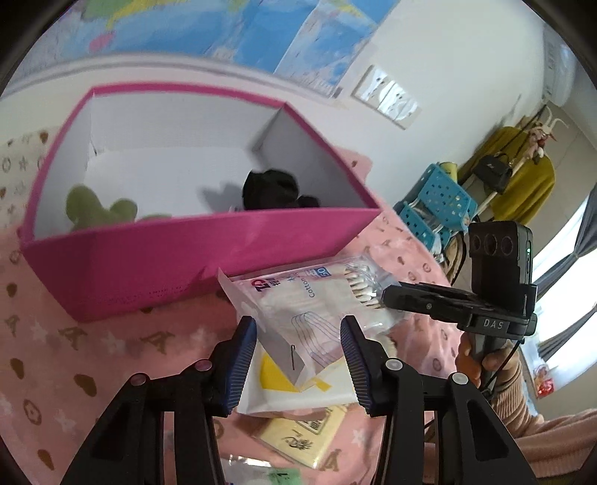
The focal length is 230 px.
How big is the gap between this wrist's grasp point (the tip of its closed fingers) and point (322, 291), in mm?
36

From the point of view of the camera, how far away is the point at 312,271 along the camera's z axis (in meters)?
0.177

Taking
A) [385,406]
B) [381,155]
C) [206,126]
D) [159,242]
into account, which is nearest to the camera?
[385,406]

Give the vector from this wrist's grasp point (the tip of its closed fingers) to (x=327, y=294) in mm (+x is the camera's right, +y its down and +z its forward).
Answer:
(20, -12, 27)

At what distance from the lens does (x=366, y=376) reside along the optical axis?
0.243ft

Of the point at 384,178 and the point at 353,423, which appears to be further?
the point at 384,178

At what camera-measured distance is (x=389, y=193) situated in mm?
789

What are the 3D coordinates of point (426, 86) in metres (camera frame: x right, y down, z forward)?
(0.322, -0.445, 0.388)

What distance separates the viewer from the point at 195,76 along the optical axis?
220 millimetres

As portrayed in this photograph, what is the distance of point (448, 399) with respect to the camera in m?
0.057

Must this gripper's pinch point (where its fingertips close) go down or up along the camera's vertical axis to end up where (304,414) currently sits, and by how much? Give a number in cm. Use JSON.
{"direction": "down", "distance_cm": 7.4}

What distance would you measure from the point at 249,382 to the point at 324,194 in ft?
0.740

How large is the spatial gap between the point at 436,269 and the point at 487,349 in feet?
1.034

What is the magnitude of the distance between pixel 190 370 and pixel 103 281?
0.288 feet

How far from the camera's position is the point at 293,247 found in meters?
0.197

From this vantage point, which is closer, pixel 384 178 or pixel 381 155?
pixel 381 155

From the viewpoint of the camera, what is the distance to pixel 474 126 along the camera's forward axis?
0.628 meters

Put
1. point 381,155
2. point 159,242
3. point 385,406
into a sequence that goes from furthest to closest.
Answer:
point 381,155 > point 159,242 > point 385,406

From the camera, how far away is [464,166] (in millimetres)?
908

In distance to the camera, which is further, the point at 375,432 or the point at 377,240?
the point at 377,240

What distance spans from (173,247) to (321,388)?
133mm

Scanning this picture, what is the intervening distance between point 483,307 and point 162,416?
0.220 metres

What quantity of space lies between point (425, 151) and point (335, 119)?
449 millimetres

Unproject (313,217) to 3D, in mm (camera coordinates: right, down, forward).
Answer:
(10, -32, 166)

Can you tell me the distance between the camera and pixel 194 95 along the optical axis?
0.218 meters

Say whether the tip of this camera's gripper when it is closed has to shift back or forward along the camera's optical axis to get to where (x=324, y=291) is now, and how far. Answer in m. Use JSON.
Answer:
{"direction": "forward", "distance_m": 0.029}

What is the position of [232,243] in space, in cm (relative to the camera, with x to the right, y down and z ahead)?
(-4.3, -1.2, 14.3)
